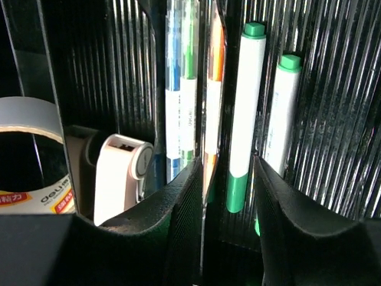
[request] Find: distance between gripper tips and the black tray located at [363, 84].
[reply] Distance is 8 centimetres.
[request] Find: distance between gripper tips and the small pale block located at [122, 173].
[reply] Distance is 8 centimetres.
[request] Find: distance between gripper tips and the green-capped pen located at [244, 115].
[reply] Distance is 3 centimetres.
